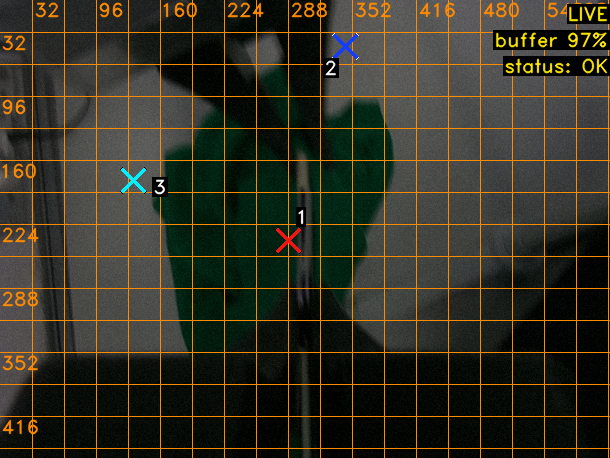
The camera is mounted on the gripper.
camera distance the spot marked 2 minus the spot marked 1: 0.191 meters
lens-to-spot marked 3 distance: 0.389 meters
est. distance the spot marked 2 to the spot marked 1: 0.306 meters
